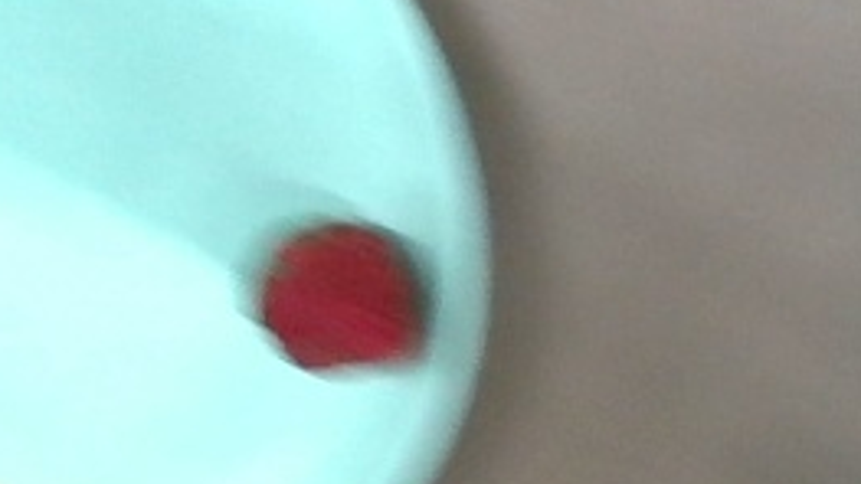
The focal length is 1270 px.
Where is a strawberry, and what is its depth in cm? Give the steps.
Pixel: (342, 292)
Endpoints: (260, 295), (420, 295)
Apparent size = 420 - 260 = 160 px
Real size ~ 3.2 cm
Distance from the camera = focal length * real size / apparent size = 1270 * 3.2 / 160 = 25.4 cm
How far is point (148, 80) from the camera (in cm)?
26.6
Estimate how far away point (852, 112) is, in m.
0.251
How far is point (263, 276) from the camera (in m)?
0.253
